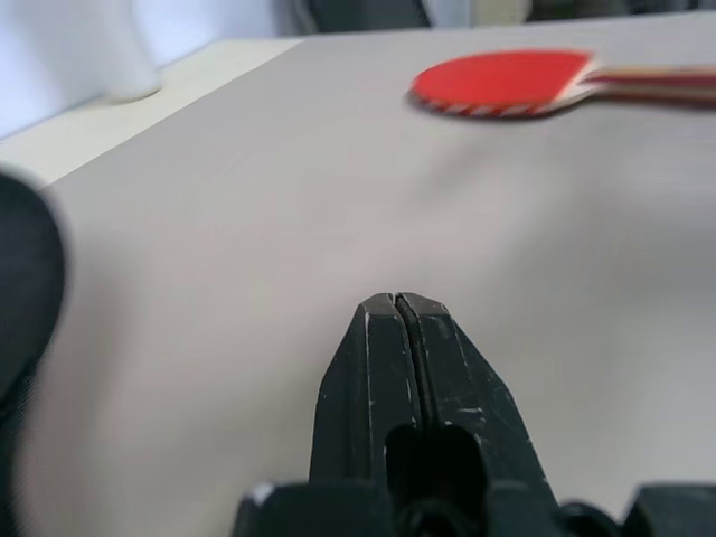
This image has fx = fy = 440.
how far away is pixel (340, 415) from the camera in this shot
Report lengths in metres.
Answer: 0.064 metres
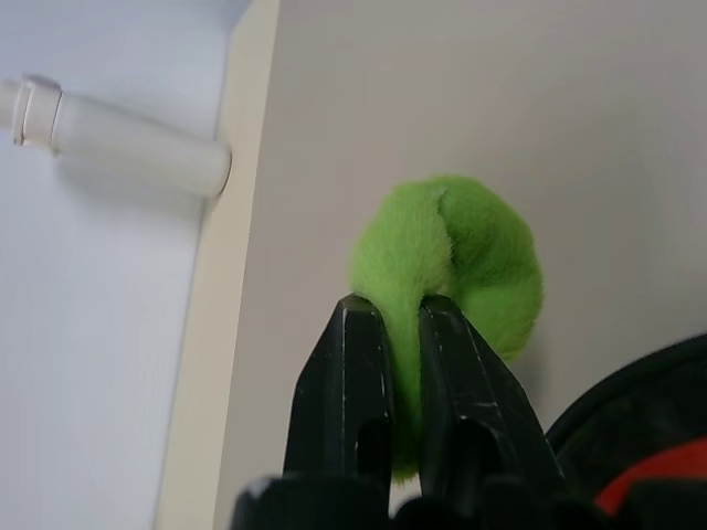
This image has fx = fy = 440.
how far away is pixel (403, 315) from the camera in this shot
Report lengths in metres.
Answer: 0.079 metres
